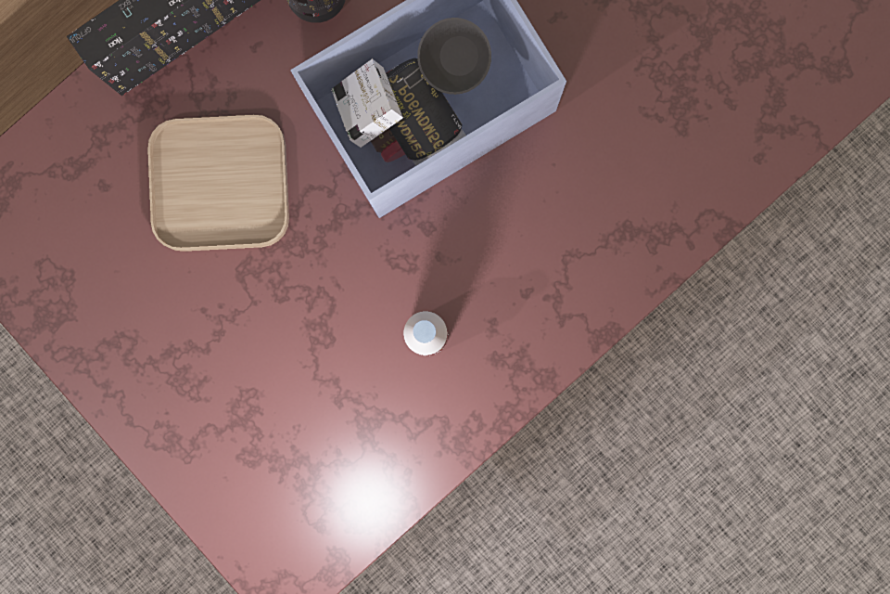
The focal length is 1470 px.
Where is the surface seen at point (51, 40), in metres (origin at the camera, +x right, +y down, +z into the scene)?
(-0.649, -0.423, 2.426)

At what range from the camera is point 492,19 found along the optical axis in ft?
7.025

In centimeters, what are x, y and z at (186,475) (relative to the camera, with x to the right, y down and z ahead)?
(-37.2, 25.7, 211.5)

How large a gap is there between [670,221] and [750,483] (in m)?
0.947

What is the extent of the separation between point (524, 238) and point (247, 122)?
43.5 cm

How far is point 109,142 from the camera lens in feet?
7.028

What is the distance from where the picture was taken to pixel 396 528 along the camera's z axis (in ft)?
6.915

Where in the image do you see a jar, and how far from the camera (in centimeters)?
(421, 114), 198.2 centimeters

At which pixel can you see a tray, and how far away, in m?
[218,183], 2.134 m

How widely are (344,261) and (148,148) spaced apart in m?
0.325

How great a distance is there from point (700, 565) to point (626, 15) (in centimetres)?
122.3

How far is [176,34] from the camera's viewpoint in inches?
80.80

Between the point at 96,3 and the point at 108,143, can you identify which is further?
the point at 96,3

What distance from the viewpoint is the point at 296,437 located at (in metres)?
2.116

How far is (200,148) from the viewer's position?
2137mm

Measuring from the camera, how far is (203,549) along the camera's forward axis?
2.110m

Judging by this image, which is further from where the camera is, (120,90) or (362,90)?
(120,90)

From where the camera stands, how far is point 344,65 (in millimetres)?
2034

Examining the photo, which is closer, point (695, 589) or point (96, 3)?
point (96, 3)
